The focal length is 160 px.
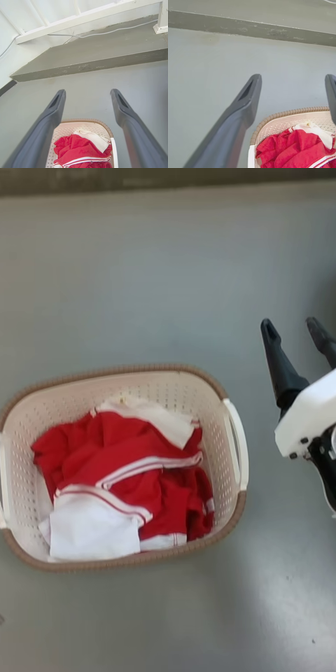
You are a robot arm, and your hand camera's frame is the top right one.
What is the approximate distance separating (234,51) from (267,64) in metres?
0.120

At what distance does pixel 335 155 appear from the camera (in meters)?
0.408

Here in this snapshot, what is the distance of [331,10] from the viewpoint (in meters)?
0.666

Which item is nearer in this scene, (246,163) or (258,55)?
(246,163)

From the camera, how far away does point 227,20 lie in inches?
21.97

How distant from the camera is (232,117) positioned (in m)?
0.080

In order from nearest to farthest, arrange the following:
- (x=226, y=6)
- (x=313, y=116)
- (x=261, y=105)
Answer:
(x=313, y=116) → (x=261, y=105) → (x=226, y=6)

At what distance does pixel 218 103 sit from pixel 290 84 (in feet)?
0.753

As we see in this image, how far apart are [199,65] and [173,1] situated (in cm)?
23.6

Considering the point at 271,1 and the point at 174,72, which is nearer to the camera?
the point at 174,72

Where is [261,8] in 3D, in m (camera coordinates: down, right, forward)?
(-0.289, 0.032, 0.598)

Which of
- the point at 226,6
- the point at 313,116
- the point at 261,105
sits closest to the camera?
the point at 313,116

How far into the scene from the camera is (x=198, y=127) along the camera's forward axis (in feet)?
1.471

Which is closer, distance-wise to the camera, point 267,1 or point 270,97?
point 270,97

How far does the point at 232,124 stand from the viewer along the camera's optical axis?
7.7 centimetres

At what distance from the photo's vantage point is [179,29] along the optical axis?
23.46 inches

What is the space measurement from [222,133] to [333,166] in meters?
0.438

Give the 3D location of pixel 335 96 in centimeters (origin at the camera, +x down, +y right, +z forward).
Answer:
(0.7, 4.4, 7.8)

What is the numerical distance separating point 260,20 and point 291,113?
37.4 cm

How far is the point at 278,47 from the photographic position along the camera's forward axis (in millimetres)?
606

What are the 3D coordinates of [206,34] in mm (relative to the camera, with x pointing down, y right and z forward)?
(-177, -159, 599)

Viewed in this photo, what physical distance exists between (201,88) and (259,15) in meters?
0.324

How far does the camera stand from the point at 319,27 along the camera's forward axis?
23.19 inches
